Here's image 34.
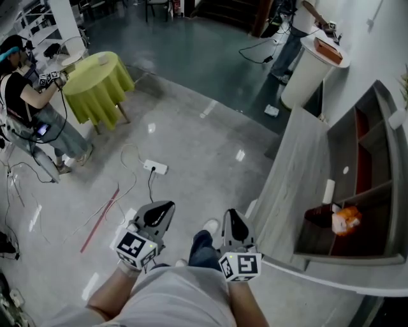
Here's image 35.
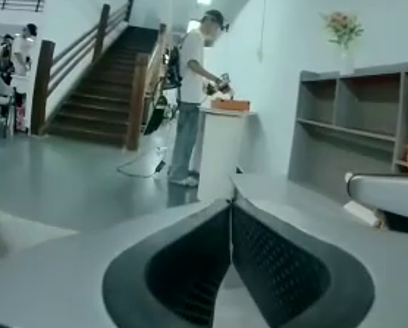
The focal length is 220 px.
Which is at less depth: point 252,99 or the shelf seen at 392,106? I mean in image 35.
The shelf seen at 392,106.
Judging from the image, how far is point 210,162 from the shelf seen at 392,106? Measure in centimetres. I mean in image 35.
132 cm.
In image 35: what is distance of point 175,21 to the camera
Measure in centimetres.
375 cm.
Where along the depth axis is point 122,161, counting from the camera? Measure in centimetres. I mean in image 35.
267 cm.
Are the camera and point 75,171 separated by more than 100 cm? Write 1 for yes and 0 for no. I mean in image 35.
1
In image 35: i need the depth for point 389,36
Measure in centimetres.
60 cm.
